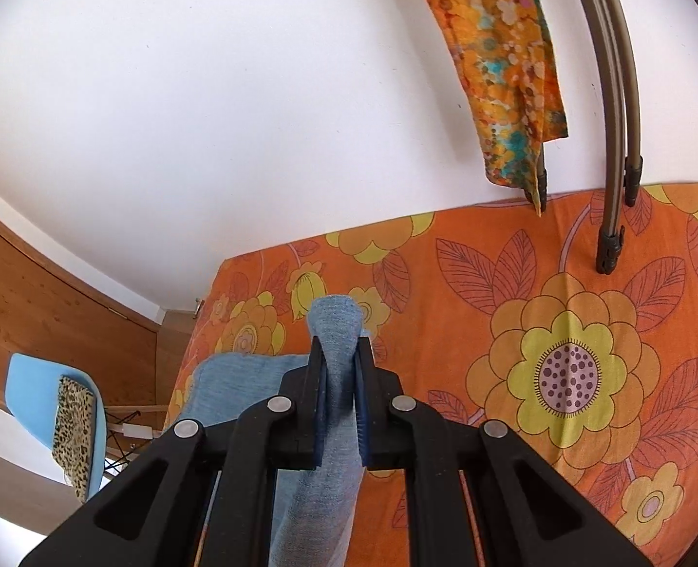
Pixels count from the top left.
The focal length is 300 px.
Operator: Does the point at (x=428, y=152) fall at a range of less than 44 cm from the camera?
Robot: yep
Operator: Which one is more in the foreground, the point at (x=549, y=345) or the point at (x=323, y=119)?
Robot: The point at (x=549, y=345), it seems.
Operator: What depth does the camera see the point at (x=142, y=280) at?
Robot: 106.1 cm from the camera.
Operator: Depth of the point at (x=198, y=460) from the viewer?
Robot: I'd say 5.8 cm.
Operator: Could you work out the distance between the point at (x=323, y=119) and the point at (x=198, y=460)?
Robot: Just about 26.9 cm.
